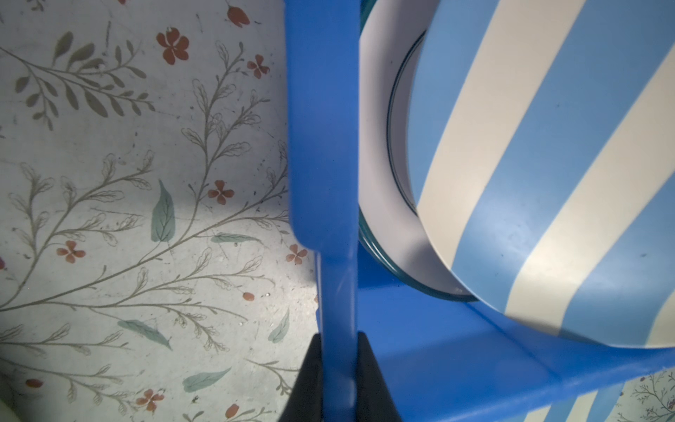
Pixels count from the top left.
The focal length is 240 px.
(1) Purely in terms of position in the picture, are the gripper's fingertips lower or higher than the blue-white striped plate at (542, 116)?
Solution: lower
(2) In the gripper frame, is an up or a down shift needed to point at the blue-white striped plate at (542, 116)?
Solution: up
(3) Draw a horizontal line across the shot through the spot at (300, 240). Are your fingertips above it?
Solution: no
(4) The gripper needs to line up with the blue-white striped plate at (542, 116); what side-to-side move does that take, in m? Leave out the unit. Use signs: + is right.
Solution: +0.083
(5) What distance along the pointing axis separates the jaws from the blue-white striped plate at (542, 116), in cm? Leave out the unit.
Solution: 3.8
